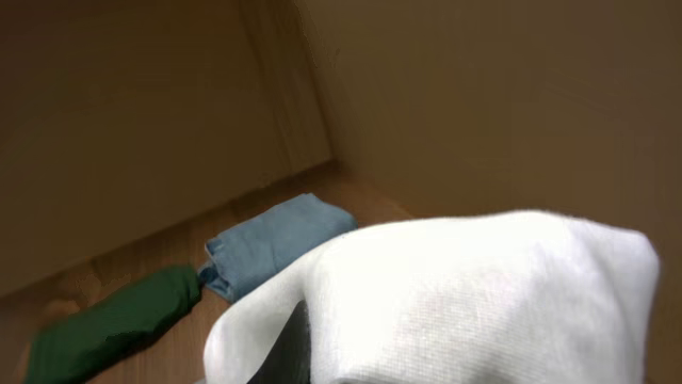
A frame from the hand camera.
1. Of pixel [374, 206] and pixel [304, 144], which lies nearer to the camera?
Looks like pixel [374, 206].
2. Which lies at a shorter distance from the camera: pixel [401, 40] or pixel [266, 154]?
Pixel [401, 40] is in front.
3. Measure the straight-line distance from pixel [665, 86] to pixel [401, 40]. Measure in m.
It comes to 0.274 meters.
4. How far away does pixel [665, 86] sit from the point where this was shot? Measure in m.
It's 0.199 meters away.
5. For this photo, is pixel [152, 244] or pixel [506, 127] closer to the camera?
Should be pixel [506, 127].
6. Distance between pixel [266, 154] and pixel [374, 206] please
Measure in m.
It's about 0.307 meters.
